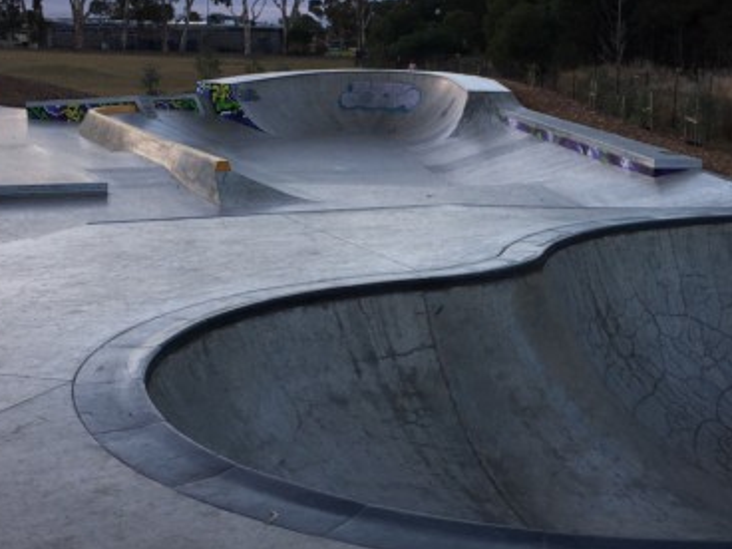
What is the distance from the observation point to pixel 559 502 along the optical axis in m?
6.70

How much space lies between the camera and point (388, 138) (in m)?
29.4

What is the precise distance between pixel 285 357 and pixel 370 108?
2500cm

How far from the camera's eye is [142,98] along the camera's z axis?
29360 millimetres

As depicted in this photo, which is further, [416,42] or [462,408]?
[416,42]

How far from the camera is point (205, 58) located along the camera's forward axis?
4518cm

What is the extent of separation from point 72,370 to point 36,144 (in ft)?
57.0

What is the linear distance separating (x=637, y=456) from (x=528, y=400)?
2.89ft

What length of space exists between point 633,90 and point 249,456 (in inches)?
1029

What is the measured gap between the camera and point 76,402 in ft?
18.5

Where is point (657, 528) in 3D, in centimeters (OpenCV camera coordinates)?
(181, 158, 659)

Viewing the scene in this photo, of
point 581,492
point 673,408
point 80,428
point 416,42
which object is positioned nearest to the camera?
point 80,428

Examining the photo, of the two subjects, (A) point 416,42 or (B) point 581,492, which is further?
(A) point 416,42

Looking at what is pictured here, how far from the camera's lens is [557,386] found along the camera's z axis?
25.4 ft

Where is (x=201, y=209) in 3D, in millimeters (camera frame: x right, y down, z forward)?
(-2189, -873, 14508)

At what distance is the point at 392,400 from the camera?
7.01m

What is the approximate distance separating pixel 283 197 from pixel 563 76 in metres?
24.9

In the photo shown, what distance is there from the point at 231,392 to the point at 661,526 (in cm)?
280

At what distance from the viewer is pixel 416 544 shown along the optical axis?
160 inches

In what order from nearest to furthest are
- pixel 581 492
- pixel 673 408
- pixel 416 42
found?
pixel 581 492 → pixel 673 408 → pixel 416 42

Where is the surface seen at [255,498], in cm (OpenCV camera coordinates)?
(-45, 92, 450)

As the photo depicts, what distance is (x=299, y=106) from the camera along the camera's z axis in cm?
3111
